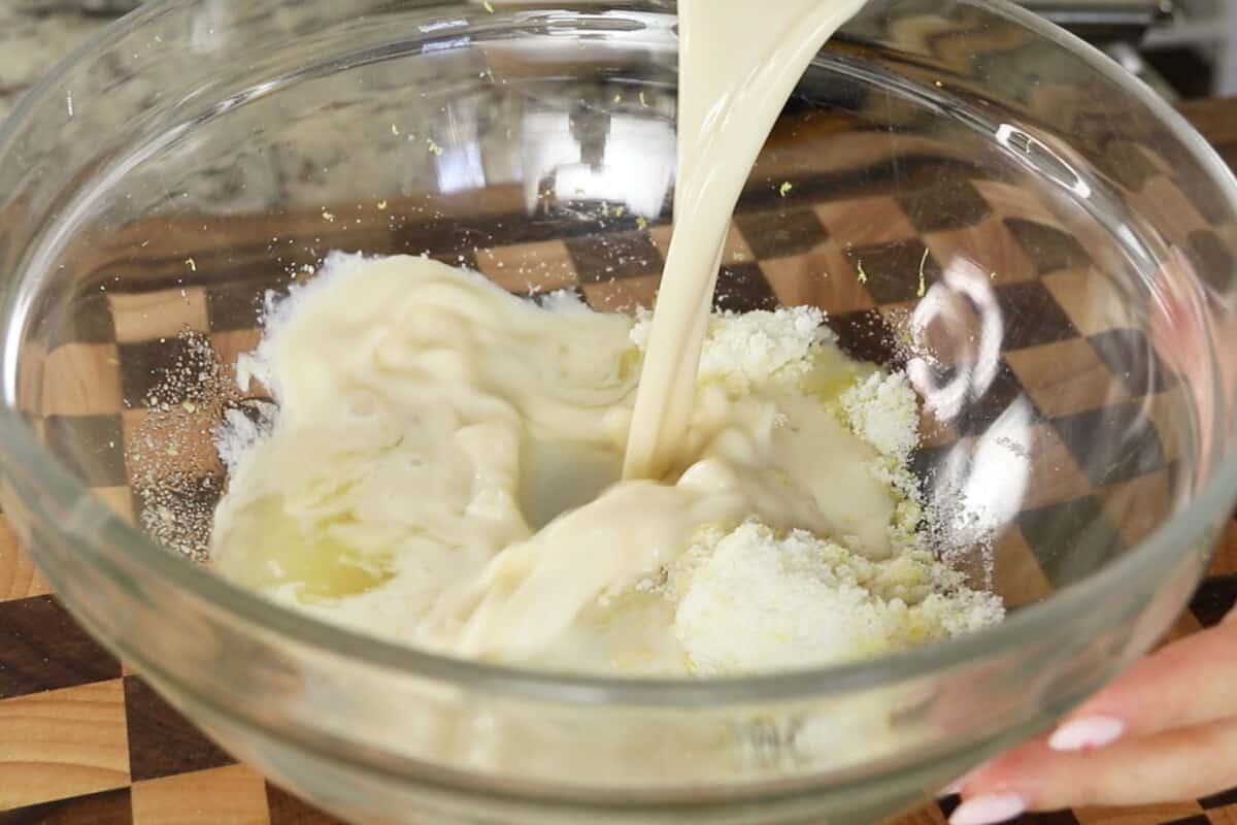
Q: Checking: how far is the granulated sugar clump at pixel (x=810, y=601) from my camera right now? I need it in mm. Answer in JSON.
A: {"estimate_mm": 412}
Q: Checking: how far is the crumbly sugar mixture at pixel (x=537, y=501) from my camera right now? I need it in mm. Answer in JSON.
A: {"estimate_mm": 468}
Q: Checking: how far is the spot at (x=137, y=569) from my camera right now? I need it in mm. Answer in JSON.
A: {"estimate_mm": 346}
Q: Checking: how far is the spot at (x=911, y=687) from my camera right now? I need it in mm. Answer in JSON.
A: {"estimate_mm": 336}
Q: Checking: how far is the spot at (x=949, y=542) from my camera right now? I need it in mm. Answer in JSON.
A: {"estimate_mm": 460}
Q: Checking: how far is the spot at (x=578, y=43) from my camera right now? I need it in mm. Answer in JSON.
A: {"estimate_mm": 503}
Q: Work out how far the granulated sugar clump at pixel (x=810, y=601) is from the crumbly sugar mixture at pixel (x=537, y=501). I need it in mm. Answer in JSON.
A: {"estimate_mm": 81}
